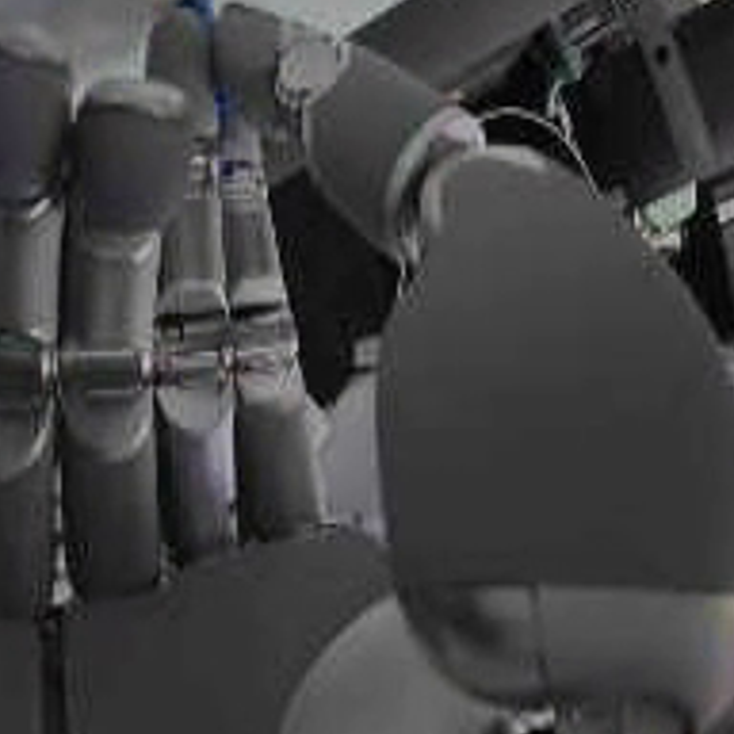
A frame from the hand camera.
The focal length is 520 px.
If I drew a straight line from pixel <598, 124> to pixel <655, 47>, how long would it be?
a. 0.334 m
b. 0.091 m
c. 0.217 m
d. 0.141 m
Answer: c.
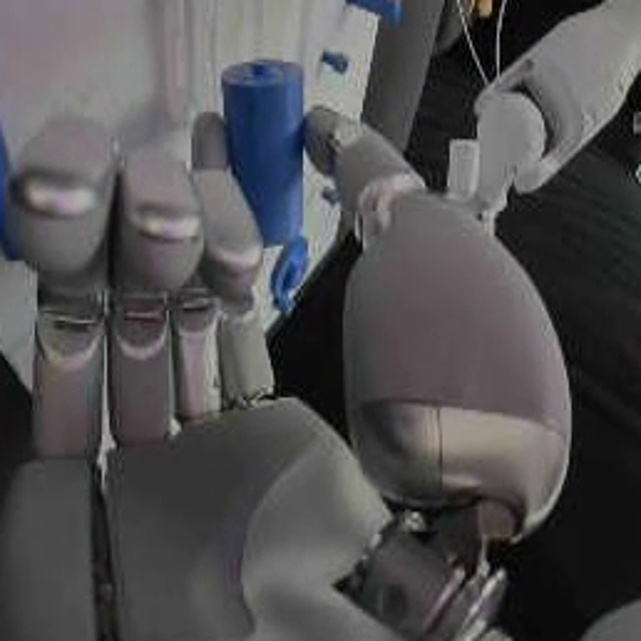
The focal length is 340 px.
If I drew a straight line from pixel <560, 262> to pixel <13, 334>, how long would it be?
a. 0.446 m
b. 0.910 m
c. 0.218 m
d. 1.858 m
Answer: d.
